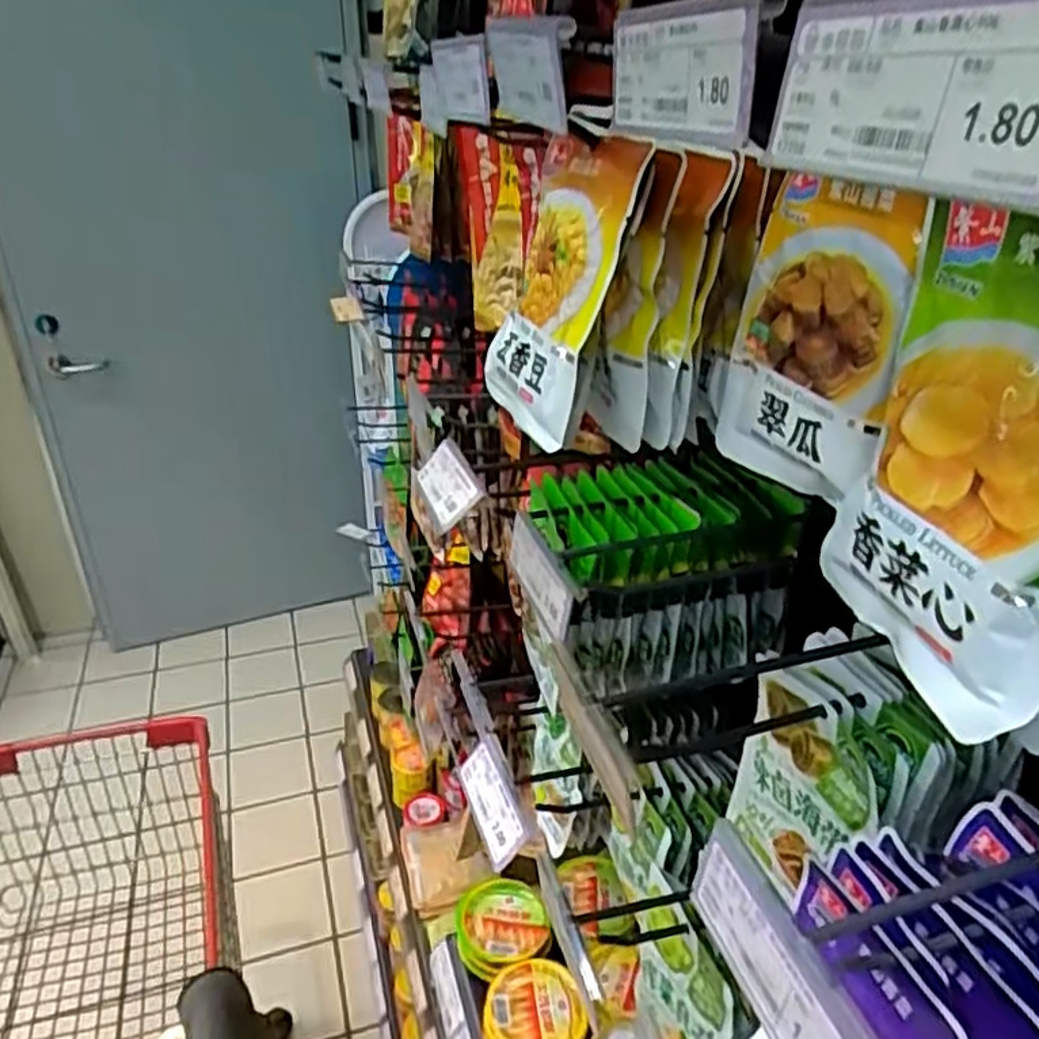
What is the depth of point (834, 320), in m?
0.364
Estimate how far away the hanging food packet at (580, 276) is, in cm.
43.3
